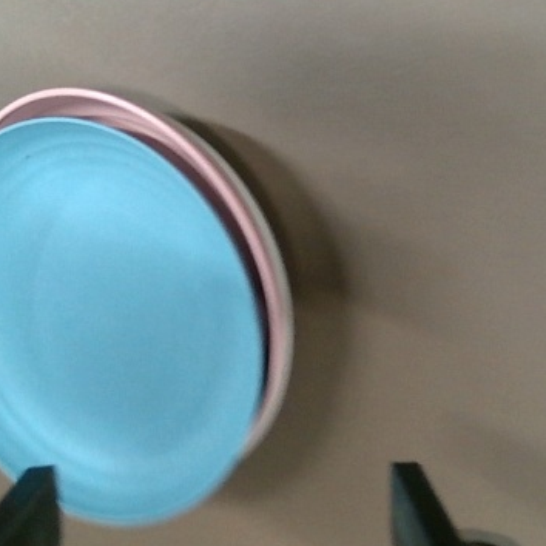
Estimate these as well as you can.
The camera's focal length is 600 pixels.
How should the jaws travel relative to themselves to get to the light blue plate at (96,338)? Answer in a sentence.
7.4 centimetres left, 0.2 centimetres up and 14.1 centimetres forward to get there.

